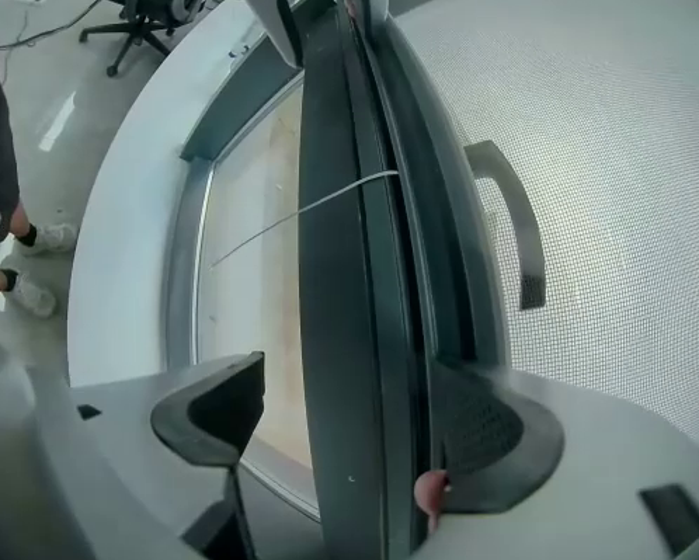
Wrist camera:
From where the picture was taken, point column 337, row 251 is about 0.146 m away.
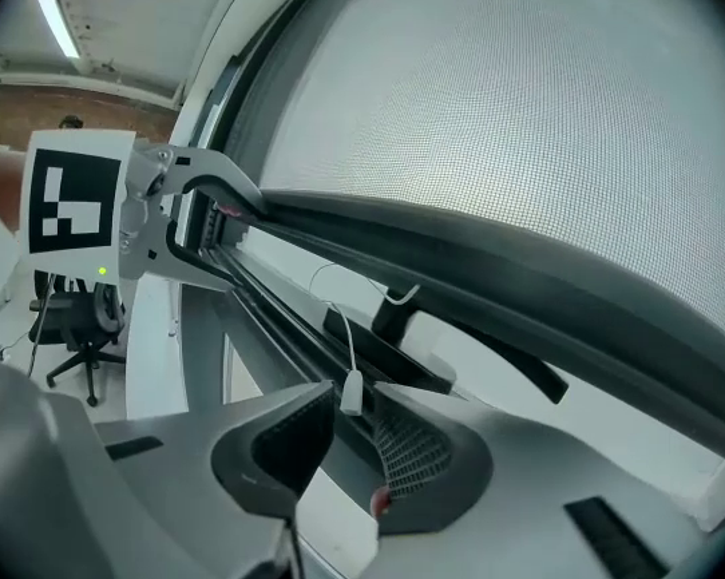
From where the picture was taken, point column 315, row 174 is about 0.243 m away.
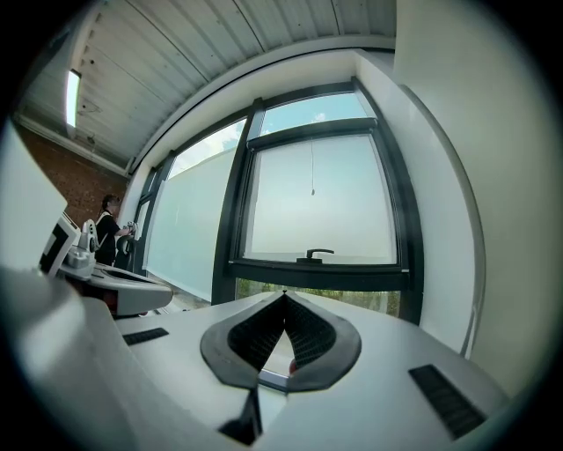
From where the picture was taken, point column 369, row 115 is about 0.624 m away.
